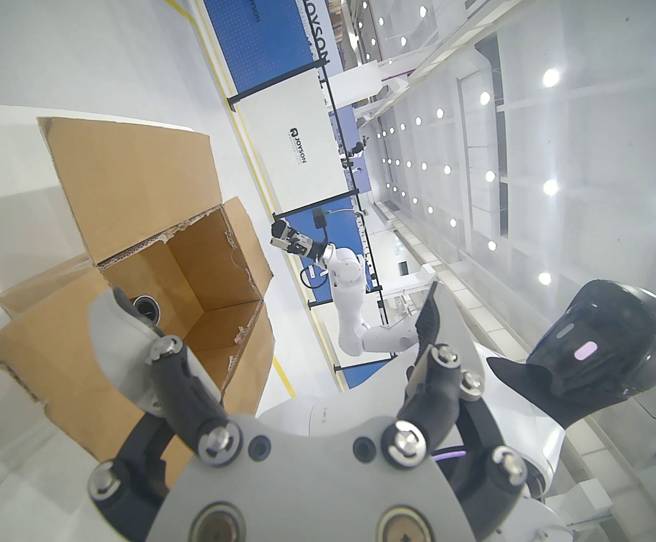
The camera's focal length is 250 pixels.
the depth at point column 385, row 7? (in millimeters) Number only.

5546

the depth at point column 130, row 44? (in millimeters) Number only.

1356

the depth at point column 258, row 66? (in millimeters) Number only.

2482

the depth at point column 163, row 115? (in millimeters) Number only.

1546

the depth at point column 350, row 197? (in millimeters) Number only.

3066

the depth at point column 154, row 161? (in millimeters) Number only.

276

